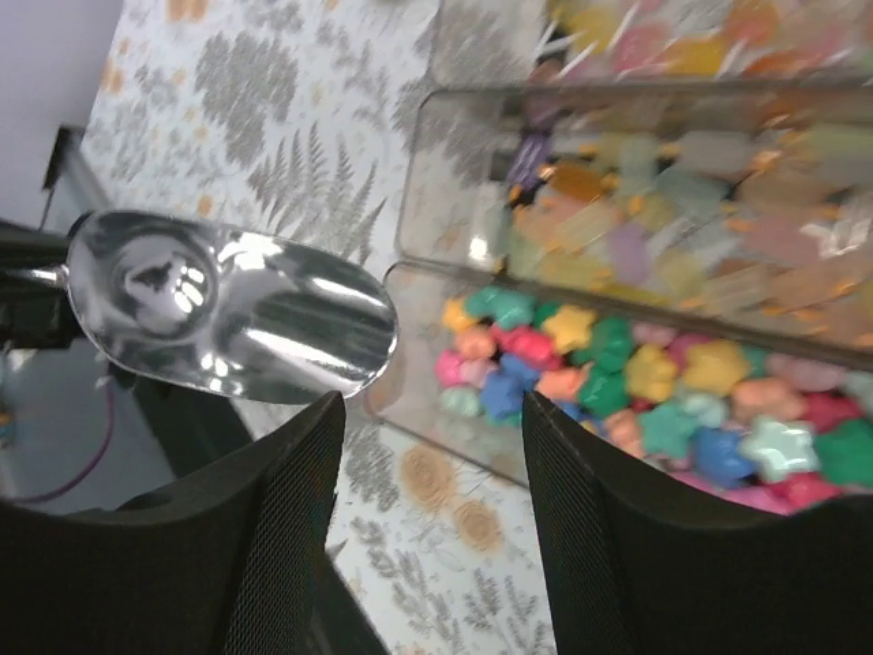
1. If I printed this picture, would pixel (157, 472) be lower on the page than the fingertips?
Yes.
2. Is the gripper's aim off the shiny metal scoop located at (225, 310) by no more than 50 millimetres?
No.
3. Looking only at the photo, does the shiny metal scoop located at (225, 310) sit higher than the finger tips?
Yes.
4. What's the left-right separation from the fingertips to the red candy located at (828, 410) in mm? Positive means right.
140
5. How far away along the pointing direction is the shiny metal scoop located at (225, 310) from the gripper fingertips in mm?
43
